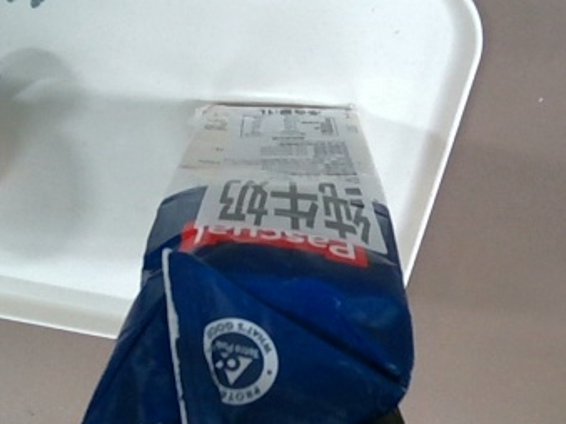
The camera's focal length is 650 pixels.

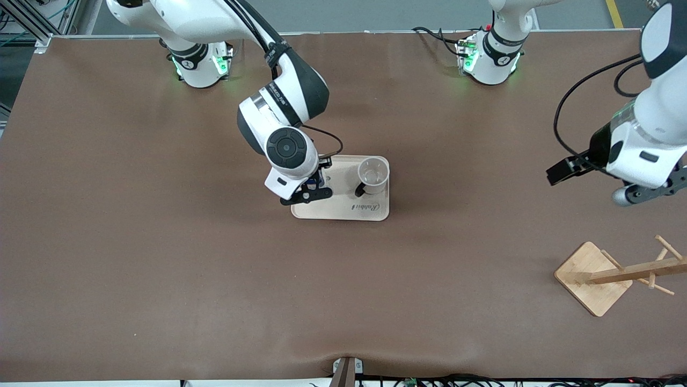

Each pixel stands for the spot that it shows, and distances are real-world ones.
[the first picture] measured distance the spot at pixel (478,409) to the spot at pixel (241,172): 25.8 centimetres.
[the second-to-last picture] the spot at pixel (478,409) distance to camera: 38.6 centimetres.
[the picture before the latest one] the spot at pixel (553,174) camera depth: 31.1 centimetres.
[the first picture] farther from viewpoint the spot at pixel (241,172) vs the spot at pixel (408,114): The spot at pixel (408,114).
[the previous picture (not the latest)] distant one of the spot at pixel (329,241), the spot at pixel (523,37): The spot at pixel (523,37).
